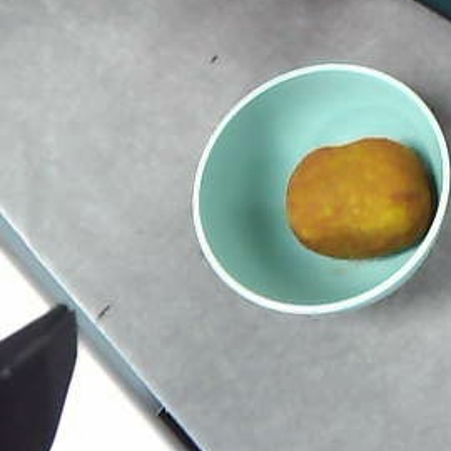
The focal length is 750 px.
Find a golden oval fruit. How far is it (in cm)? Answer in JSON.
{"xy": [361, 194], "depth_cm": 34.0}
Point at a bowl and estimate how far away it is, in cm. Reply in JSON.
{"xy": [261, 197], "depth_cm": 38.6}
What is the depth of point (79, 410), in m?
0.387
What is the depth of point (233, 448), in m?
0.357
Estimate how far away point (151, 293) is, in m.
0.404
